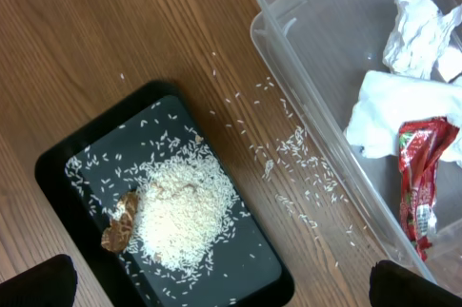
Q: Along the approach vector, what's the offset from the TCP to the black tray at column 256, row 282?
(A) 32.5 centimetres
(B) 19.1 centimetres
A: B
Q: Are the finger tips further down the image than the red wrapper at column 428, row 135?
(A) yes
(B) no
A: A
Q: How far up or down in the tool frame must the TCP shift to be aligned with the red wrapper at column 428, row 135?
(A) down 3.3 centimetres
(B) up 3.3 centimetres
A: A
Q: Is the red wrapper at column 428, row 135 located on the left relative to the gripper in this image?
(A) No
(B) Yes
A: A
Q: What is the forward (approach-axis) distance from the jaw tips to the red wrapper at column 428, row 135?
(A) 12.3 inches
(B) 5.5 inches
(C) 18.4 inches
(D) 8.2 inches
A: D
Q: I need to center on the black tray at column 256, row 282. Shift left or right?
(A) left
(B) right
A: B
